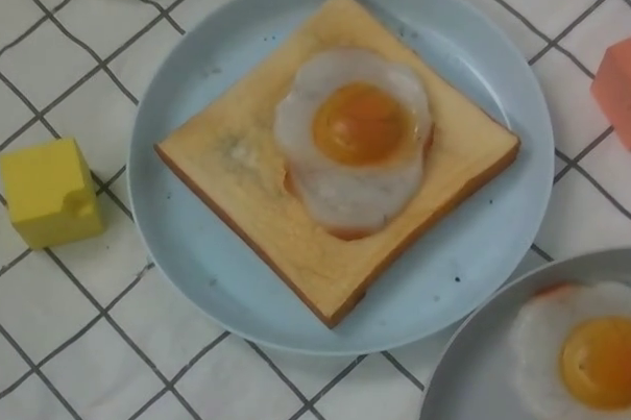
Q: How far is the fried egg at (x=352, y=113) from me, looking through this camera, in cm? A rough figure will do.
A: It's 41 centimeters away.
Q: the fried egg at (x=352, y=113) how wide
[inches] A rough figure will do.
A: Maybe 3 inches.
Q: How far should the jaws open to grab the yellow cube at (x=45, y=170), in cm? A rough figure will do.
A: Approximately 4 centimeters.
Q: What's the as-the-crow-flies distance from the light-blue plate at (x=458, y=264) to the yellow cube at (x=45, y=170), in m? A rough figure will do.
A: It comes to 0.19 meters.
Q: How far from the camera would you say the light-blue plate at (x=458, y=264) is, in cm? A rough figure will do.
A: It's about 42 centimeters away.
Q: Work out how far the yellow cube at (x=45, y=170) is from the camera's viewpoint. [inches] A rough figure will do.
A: The yellow cube at (x=45, y=170) sits about 16 inches away.
